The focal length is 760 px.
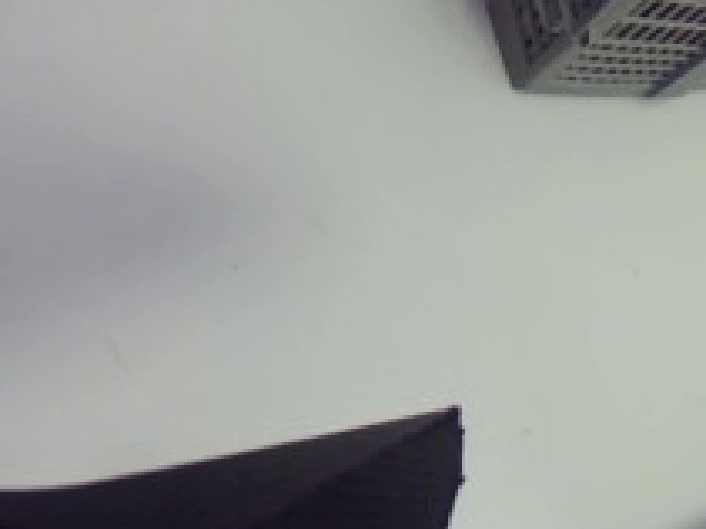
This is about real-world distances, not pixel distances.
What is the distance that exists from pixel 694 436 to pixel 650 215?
0.092m

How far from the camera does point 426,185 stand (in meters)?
0.267

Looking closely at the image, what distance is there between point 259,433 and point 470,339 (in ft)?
0.258

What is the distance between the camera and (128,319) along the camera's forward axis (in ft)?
0.746

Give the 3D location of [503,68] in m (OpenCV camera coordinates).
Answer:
(0.058, -0.078, 0.291)

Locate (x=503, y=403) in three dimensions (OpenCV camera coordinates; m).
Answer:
(0.050, 0.047, 0.251)

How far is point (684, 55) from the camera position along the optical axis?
26.5cm

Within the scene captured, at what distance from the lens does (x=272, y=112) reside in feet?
0.851

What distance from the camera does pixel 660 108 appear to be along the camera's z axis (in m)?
0.311

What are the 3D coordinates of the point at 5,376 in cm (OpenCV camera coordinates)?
(-10.8, 3.3, 21.2)

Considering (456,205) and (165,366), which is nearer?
(165,366)

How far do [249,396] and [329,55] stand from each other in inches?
4.88

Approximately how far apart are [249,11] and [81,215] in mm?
95

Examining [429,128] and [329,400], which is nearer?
[329,400]

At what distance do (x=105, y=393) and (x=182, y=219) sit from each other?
0.195ft

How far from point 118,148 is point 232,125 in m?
0.040

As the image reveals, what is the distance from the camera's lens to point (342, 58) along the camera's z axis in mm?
272

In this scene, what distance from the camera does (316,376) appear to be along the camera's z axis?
0.781 feet

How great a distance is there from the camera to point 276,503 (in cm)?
7.3

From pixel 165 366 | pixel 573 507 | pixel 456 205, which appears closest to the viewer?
pixel 165 366

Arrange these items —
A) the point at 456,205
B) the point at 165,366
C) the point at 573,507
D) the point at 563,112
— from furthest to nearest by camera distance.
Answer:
the point at 563,112, the point at 456,205, the point at 573,507, the point at 165,366

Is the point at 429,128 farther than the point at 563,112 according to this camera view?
No

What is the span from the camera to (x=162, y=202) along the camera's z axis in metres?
0.240
